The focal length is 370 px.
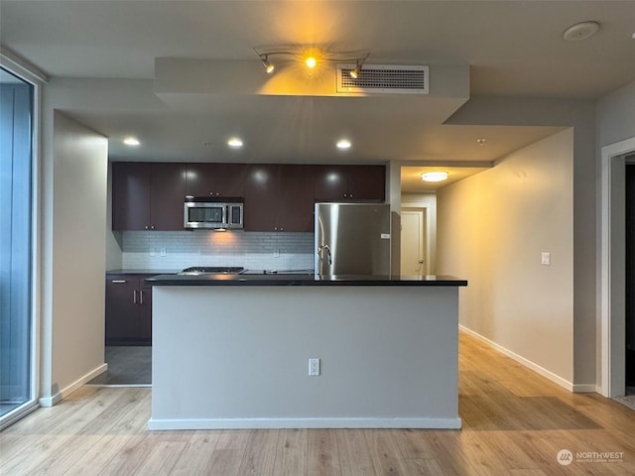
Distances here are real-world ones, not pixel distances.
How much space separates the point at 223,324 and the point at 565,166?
312cm

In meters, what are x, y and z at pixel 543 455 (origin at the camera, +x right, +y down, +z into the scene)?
(1.31, 1.26, 2.17)

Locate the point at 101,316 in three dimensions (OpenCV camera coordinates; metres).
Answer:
(-2.04, 0.75, 3.53)

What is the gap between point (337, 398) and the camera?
245 centimetres

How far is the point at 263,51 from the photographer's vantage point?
235cm

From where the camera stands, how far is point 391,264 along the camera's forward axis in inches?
172

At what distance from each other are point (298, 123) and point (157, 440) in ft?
8.08

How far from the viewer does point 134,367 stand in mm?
3668

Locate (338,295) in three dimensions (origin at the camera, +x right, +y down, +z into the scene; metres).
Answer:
(0.14, 0.37, 2.44)

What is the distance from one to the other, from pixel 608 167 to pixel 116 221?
5201 mm

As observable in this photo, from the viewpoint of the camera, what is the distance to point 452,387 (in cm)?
247

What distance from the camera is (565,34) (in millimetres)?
2154

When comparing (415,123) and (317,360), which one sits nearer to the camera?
(317,360)

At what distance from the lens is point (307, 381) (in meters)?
2.45

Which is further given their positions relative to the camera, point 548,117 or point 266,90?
point 548,117

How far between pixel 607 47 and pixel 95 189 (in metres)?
4.06

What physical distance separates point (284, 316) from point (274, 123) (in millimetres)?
1606

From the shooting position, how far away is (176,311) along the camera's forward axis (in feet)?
7.91

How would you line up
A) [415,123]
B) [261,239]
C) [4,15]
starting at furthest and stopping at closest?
[261,239] > [415,123] > [4,15]

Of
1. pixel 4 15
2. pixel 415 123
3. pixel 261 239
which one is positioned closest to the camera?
pixel 4 15

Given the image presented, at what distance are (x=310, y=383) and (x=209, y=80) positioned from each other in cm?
211

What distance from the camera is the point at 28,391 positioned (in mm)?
2732

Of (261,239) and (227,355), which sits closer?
(227,355)
